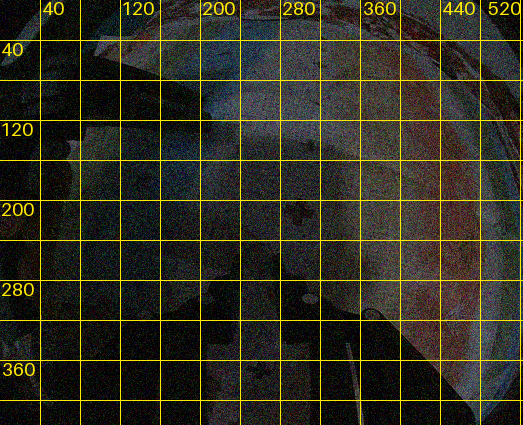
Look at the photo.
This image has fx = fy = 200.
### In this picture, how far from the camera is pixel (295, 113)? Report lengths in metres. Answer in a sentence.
In this image, the depth of pixel (295, 113) is roughly 0.169 metres.

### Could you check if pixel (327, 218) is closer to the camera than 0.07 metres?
No

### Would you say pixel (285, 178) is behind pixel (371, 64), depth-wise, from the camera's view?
No

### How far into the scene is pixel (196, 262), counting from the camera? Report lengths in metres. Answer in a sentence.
Seen from the camera, pixel (196, 262) lies at a depth of 0.133 metres.

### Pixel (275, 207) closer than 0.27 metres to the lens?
Yes

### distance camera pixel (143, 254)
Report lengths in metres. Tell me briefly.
The depth at pixel (143, 254) is 0.138 metres.

